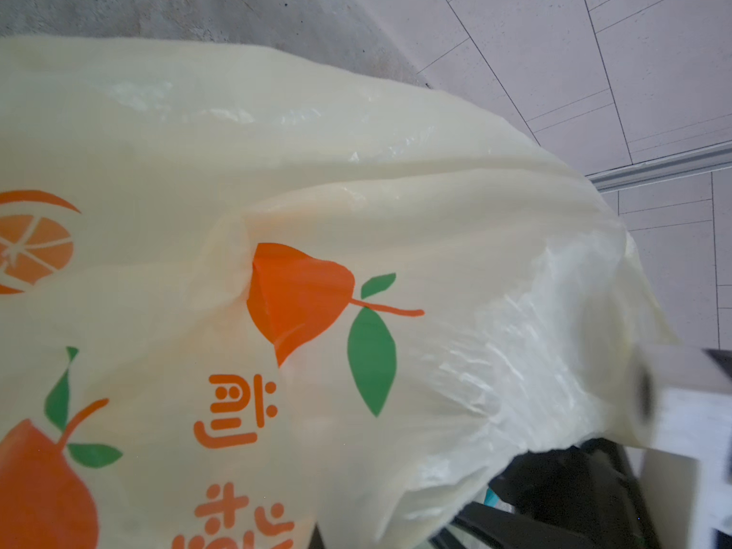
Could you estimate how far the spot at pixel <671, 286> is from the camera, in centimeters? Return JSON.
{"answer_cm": 67}

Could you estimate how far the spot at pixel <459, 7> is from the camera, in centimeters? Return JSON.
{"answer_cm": 43}

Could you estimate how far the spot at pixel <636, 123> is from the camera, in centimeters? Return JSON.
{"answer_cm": 60}

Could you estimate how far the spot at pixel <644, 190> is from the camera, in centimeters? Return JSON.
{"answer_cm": 71}

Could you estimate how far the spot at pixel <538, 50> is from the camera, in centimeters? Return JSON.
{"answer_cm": 48}

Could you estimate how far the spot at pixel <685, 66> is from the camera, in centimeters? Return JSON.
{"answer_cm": 49}

